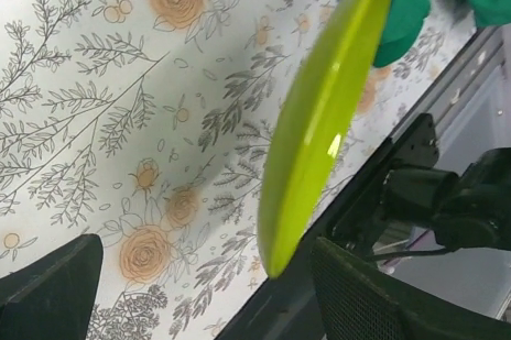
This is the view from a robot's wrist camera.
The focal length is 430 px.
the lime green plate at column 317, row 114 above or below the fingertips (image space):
above
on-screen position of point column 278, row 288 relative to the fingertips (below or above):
below
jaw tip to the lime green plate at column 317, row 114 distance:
6 centimetres
